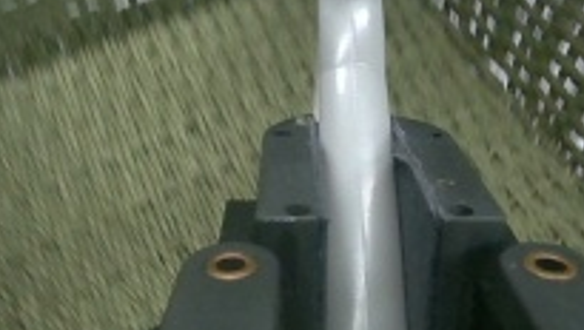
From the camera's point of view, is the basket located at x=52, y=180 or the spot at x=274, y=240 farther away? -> The basket located at x=52, y=180, I'd say.
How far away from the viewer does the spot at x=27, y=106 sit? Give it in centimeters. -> It's about 29.0 centimeters away.
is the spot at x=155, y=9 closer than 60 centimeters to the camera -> yep
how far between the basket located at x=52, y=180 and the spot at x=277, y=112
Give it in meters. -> Looks like 0.104 meters.
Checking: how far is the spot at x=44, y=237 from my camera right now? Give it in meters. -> Roughly 0.257 meters.
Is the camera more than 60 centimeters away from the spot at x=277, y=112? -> nope
